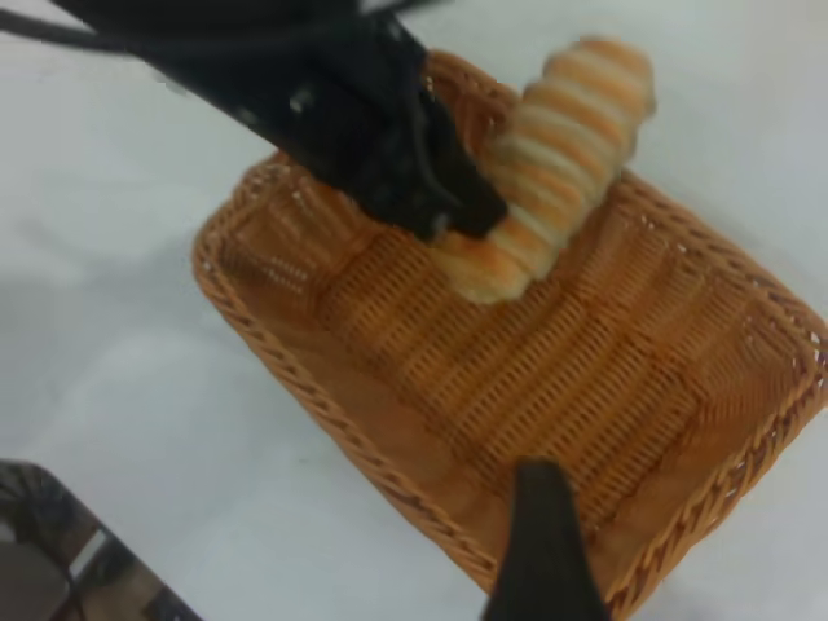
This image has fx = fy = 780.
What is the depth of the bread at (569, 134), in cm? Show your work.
Real size ≈ 14.0 cm
Endpoints: (462, 294), (629, 46)
Size in the image = √((629 - 462)² + (294 - 46)²) = 299 px
Distance = focal length · real size / size in the image = 780 · 14.0 / 299 = 36.5 cm
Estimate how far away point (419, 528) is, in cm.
36.6
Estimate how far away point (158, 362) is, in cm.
51.4
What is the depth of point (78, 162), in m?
0.581
